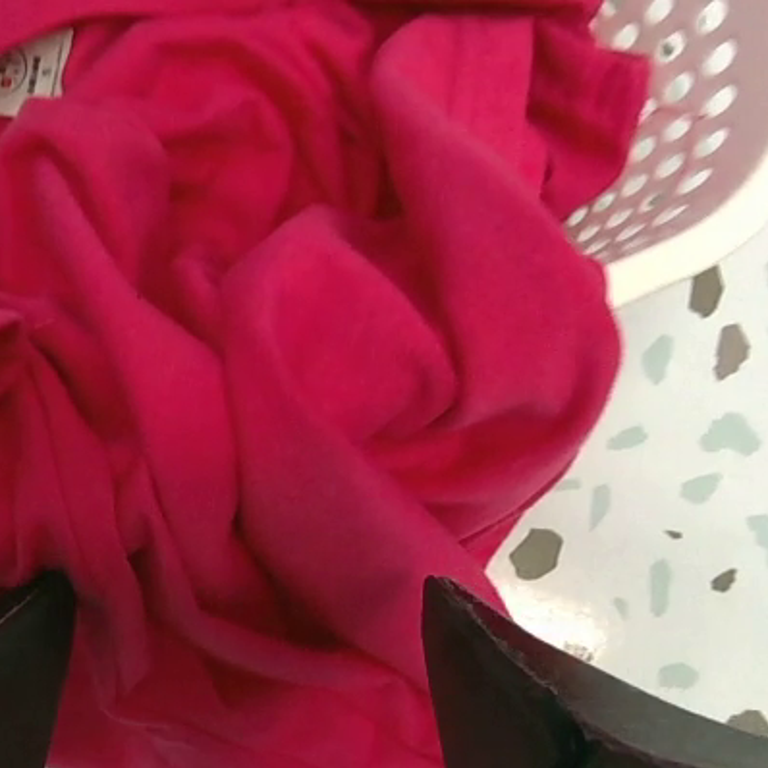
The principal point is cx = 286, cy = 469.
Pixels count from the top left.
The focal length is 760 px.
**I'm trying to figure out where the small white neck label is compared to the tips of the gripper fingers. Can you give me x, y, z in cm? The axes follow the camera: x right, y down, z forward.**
(-6.5, -13.1, 5.3)

